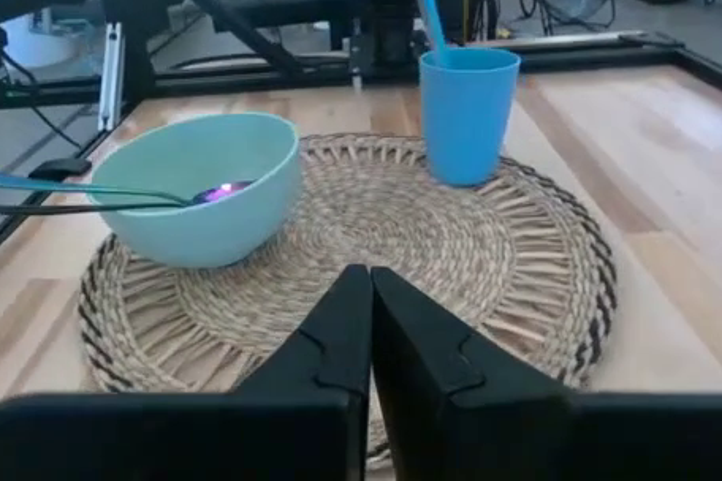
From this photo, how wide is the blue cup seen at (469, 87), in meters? The blue cup seen at (469, 87): about 0.067 m.
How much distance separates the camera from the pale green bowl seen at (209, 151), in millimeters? I'd estimate 430 mm.
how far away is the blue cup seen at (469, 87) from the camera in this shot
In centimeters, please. 39.2 cm or so.
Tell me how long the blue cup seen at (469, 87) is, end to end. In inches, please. It measures roughly 4.7 in.
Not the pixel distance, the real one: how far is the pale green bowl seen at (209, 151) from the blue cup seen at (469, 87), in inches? ~8.5 in
